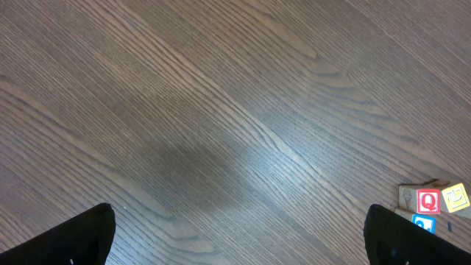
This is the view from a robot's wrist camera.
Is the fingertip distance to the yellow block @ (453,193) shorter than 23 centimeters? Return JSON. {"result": false}
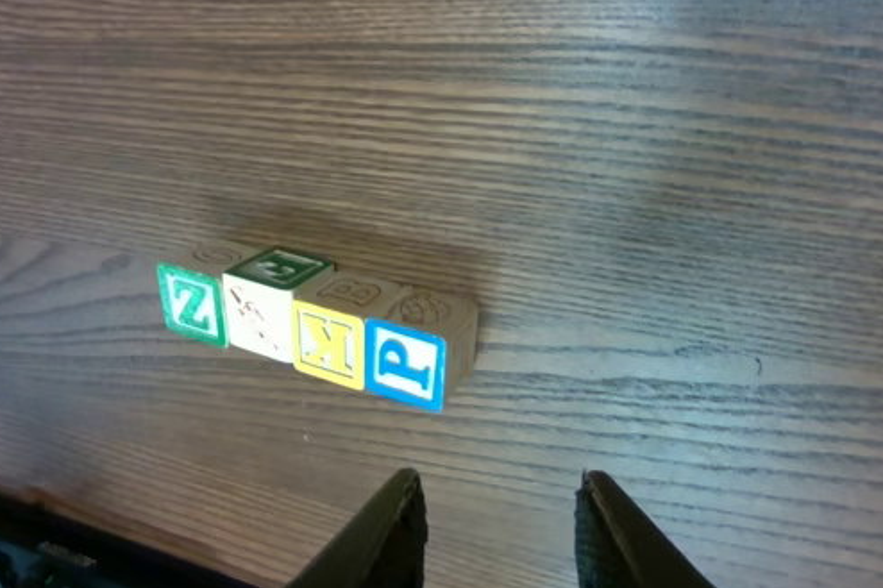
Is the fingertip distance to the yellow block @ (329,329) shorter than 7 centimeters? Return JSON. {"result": false}
